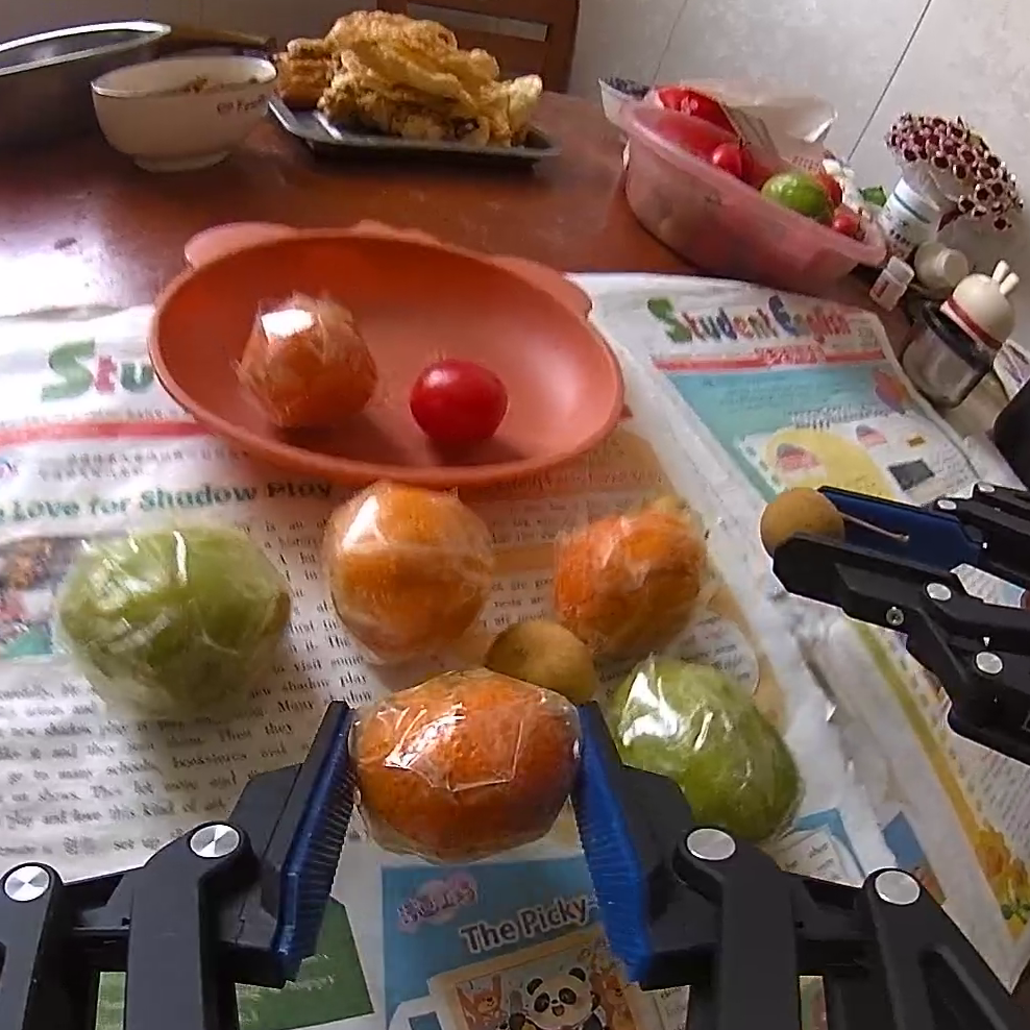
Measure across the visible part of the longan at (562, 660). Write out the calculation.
Actual span ≈ 2.5 cm
Opposite edges: (498, 635), (598, 675)
Span in the image = sqrt((598 - 498)^2 + (675 - 635)^2) = 108 px
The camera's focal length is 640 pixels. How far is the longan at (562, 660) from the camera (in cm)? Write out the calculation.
Depth = focal length * actual span / span in the image = 640 * 2.5 / 108 = 14.8 cm
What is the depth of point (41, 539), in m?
0.150
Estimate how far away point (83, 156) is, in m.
0.299
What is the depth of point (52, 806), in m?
0.116
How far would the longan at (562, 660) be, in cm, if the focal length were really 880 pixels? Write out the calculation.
Depth = focal length * actual span / span in the image = 880 * 2.5 / 108 = 20.4 cm
